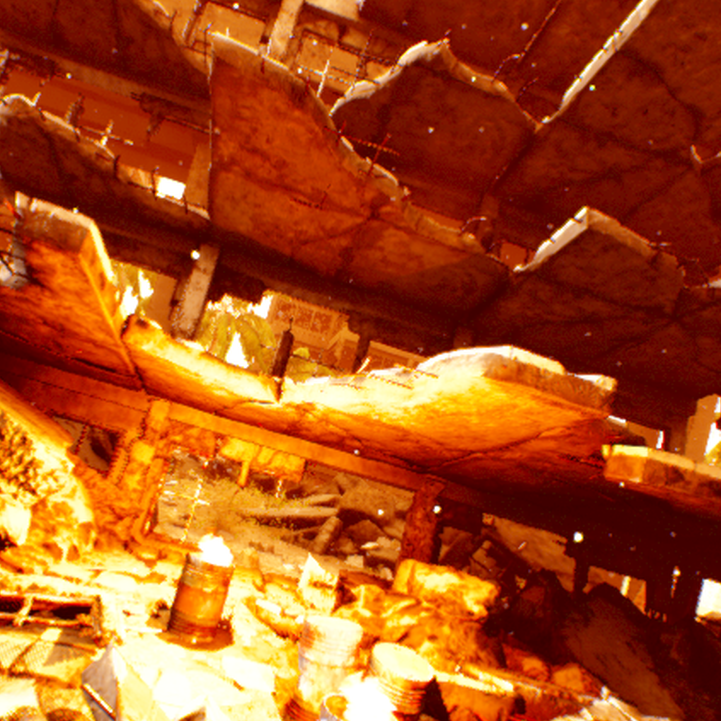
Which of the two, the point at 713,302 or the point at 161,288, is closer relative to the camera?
the point at 713,302

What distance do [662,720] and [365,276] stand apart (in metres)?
7.50

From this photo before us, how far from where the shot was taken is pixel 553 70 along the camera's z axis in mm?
12843

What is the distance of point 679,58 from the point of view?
28.6 feet

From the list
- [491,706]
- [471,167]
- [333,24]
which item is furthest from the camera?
[333,24]

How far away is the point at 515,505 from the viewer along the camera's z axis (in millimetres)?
10087

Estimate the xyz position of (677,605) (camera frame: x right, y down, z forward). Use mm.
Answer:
(5851, 4640, 10482)

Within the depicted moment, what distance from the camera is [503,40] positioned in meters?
12.5

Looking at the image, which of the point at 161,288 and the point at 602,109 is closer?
the point at 602,109

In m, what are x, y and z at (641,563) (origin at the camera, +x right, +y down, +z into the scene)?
(5.23, 3.88, 10.59)

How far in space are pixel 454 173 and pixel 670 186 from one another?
377 centimetres

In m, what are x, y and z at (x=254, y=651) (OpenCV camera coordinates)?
(-1.14, 3.14, 5.43)

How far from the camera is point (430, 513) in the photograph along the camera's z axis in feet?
31.4

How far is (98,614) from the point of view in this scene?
4311mm

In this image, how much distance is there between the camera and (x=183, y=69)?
34.0 ft

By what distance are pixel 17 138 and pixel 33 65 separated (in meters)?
3.17

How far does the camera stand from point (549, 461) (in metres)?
7.27

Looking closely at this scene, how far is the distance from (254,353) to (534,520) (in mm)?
19350

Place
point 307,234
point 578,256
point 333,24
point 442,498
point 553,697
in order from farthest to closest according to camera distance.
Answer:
point 333,24 → point 442,498 → point 307,234 → point 578,256 → point 553,697

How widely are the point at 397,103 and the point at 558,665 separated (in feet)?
30.4

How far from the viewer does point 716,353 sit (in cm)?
1006

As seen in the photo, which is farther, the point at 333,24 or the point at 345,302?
the point at 333,24

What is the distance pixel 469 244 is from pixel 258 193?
3.30 metres
